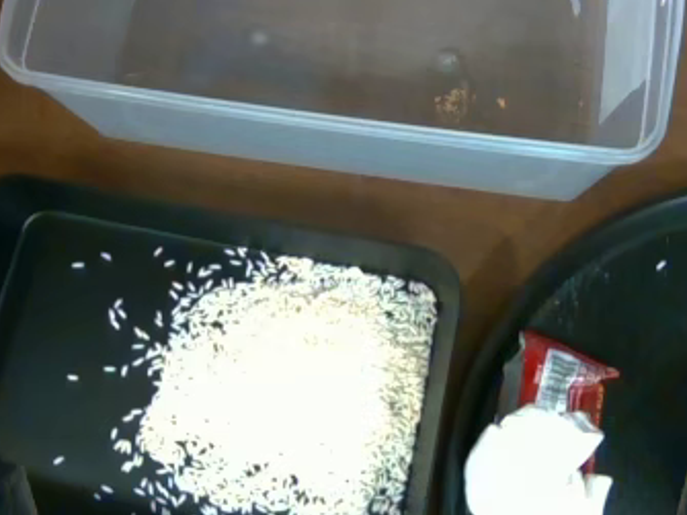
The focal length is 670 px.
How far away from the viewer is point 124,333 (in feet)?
1.256

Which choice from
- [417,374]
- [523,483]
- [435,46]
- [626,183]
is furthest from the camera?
[435,46]

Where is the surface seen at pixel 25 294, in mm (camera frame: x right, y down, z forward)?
(-185, 22, 392)

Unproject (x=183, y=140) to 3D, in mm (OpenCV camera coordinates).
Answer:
(-91, -67, 383)

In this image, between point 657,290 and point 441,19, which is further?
point 441,19

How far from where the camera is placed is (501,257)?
38.2cm

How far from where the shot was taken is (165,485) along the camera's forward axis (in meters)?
0.362

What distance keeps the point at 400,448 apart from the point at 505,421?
64 millimetres

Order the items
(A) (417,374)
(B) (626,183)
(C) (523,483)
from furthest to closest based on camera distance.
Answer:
(B) (626,183)
(A) (417,374)
(C) (523,483)

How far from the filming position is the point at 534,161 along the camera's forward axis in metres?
0.311

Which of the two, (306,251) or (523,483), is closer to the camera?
(523,483)

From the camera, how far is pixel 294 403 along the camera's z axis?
1.203ft

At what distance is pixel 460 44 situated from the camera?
0.414m

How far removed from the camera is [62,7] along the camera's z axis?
1.171 feet

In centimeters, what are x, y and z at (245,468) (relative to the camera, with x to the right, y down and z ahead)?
(-5.3, 11.4, 36.1)

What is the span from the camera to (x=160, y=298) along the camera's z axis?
1.266ft

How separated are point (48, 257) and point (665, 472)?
36.7cm

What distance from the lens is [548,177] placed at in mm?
341

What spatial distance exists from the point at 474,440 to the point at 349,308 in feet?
0.321

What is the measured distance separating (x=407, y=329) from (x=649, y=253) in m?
0.144

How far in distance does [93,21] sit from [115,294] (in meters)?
0.159

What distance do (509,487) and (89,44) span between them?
334 millimetres

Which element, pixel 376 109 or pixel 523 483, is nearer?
pixel 523 483
